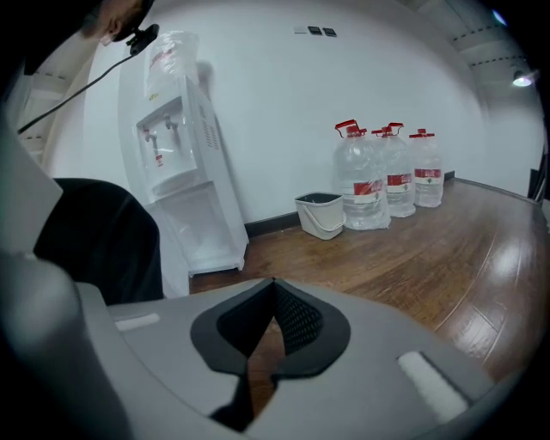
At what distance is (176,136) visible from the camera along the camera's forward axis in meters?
0.366

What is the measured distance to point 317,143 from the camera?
67.8 centimetres

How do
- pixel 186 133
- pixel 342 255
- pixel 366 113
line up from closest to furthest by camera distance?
pixel 186 133 → pixel 342 255 → pixel 366 113

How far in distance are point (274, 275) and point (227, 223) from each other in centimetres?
28.2

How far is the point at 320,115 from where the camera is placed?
620 mm

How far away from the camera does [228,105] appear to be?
57.5cm

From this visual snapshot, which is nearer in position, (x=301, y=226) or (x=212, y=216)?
(x=212, y=216)

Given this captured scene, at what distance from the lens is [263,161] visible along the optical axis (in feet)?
2.304

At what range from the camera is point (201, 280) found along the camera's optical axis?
531mm

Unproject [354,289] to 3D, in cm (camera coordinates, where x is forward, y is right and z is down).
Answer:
(33.4, 24.1, 22.0)

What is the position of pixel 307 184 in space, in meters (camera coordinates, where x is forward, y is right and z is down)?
(0.759, 0.189, -0.200)

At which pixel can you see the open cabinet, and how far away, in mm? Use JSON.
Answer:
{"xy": [202, 227], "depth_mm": 520}

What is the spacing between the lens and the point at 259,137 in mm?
653

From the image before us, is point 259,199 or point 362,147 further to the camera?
point 259,199

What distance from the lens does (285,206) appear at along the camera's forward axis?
2.629 feet

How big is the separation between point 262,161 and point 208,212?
0.413 meters

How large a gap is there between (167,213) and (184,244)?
16.7 centimetres

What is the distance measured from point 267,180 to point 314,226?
0.368 meters
